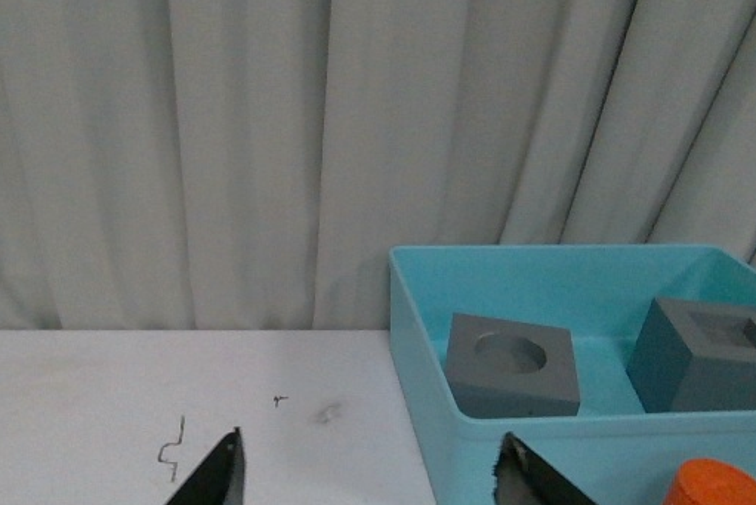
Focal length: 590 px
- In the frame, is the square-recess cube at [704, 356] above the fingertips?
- Yes.
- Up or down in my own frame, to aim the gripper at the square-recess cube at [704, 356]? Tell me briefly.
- Move down.
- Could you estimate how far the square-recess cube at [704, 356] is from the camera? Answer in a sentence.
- Along the camera's viewing axis, the square-recess cube at [704, 356] is 0.425 metres out.
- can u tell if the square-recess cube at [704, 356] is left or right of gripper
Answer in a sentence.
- The square-recess cube at [704, 356] is positioned to the gripper's right.
